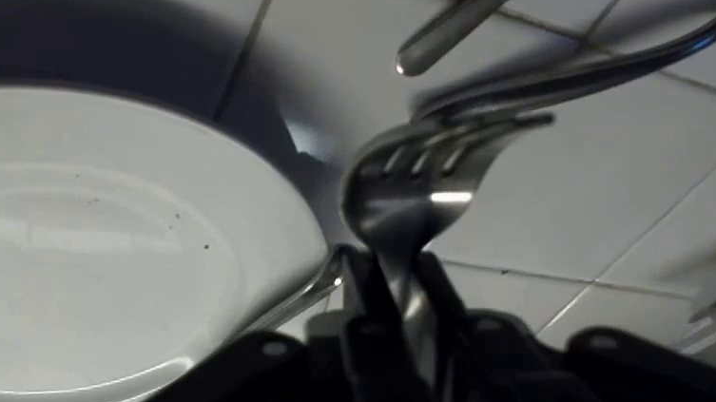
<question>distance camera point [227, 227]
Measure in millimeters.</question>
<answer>~237 mm</answer>
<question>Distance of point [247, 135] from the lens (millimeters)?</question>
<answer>~231 mm</answer>
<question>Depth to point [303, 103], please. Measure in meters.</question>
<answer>~0.227 m</answer>
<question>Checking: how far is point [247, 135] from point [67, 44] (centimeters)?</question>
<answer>~6.6 cm</answer>
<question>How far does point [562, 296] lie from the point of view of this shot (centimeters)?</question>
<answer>~36.2 cm</answer>
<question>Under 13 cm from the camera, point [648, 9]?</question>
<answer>no</answer>
